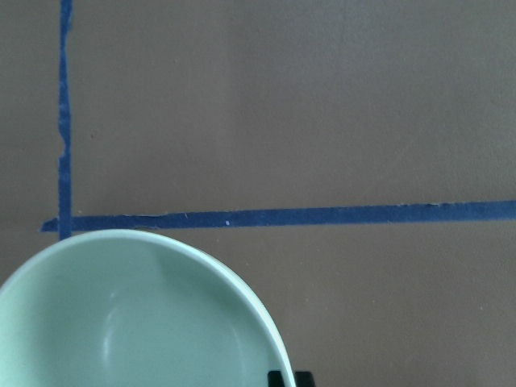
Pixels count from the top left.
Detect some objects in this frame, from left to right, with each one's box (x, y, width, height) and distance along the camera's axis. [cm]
- blue tape: [40, 201, 476, 30], 19.8 cm
- blue tape: [57, 0, 16, 239], 25.0 cm

